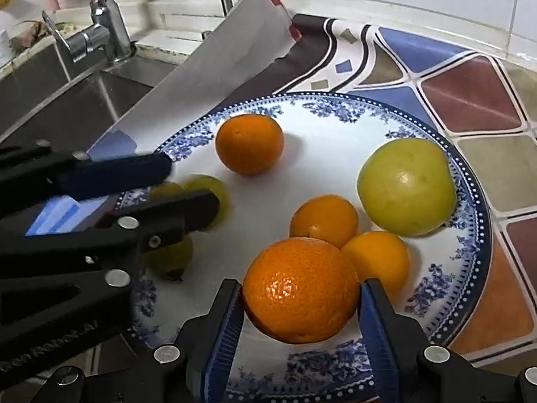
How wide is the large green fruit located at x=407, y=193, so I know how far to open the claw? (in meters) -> About 0.046 meters
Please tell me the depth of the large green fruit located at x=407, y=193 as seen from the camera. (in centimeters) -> About 15.5 centimeters
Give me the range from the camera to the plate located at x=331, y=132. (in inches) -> About 9.5 inches
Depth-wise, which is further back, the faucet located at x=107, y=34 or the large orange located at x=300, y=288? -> The faucet
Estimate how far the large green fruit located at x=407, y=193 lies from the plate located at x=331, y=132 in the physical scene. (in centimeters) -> About 9.9 centimeters
